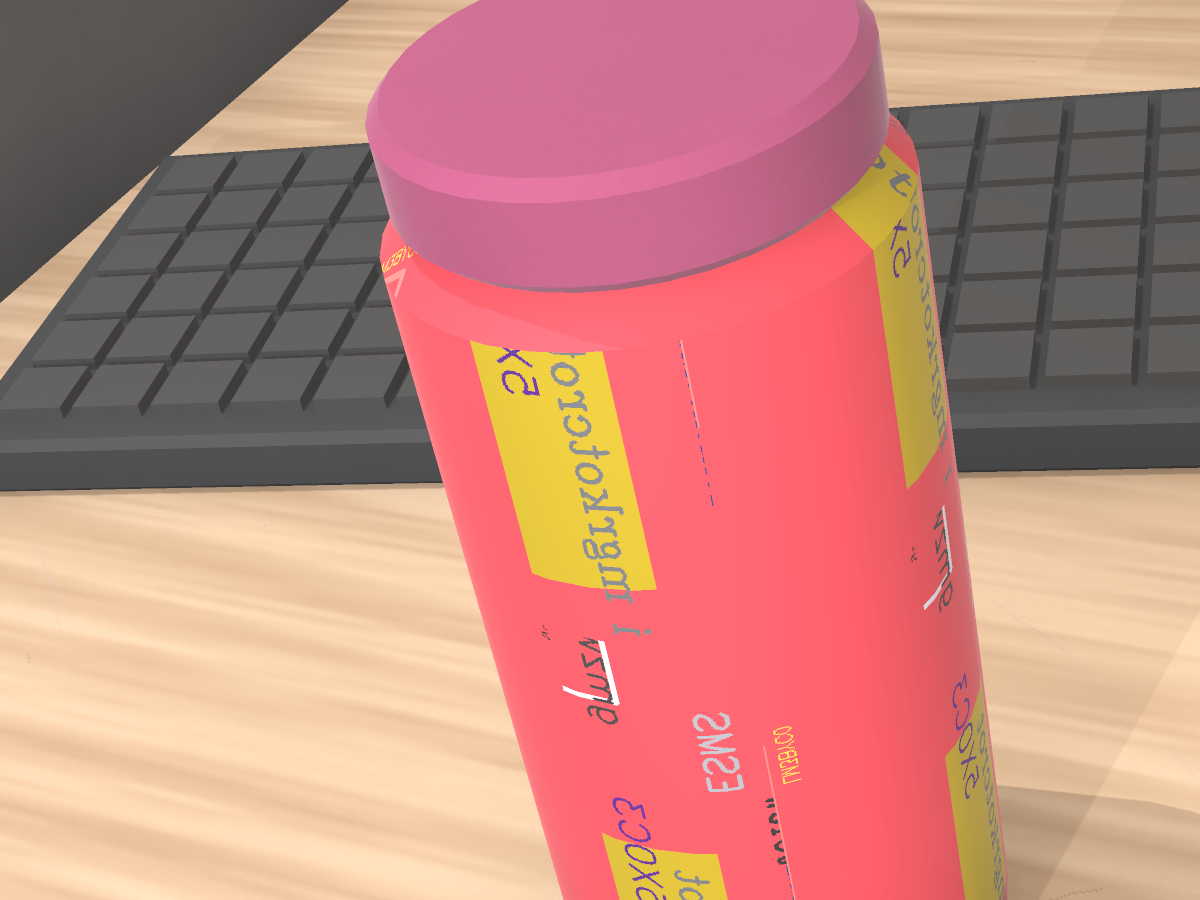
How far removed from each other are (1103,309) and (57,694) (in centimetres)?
21.8

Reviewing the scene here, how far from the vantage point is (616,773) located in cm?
29.6

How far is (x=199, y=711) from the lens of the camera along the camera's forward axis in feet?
1.39

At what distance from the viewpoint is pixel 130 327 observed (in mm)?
515

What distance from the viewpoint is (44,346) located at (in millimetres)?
515

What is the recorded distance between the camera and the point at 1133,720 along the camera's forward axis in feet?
1.23

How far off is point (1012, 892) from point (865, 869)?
5.5cm

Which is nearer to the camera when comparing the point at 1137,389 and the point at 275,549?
the point at 1137,389

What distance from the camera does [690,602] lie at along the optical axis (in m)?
0.27

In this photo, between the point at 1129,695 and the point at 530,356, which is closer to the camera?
the point at 530,356

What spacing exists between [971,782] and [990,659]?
81 mm

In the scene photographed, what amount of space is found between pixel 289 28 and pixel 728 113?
436mm

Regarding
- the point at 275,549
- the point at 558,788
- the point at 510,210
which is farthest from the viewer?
the point at 275,549

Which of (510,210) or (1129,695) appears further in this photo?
(1129,695)

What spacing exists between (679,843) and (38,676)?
0.615 feet

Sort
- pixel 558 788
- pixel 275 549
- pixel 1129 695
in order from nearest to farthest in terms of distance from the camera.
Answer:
1. pixel 558 788
2. pixel 1129 695
3. pixel 275 549

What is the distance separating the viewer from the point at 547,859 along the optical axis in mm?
375

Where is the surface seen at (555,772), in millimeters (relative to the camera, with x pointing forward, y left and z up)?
(307, 6, -44)

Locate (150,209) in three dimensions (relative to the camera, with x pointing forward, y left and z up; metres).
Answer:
(0.561, 0.112, 0.060)

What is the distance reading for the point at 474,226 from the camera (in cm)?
25.3

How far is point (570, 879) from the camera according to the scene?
0.33 m

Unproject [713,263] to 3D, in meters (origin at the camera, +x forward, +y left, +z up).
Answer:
(0.251, -0.013, 0.021)
